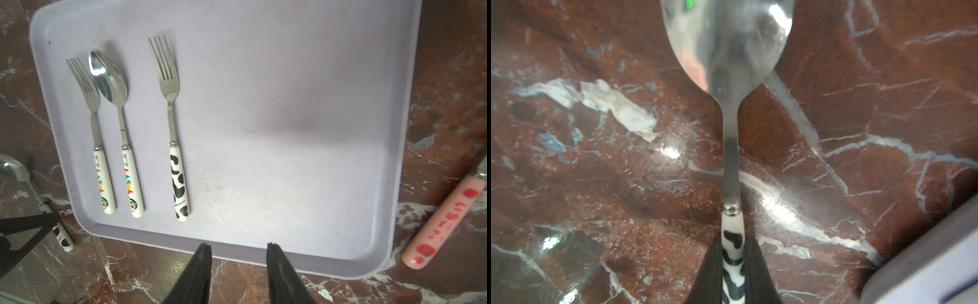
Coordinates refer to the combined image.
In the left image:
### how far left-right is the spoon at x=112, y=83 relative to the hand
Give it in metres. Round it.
0.14 m to the left

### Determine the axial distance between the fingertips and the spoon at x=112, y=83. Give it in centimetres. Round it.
14 cm

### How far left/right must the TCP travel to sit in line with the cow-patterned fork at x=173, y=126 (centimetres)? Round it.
7 cm to the left

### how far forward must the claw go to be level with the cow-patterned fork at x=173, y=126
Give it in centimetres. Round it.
12 cm

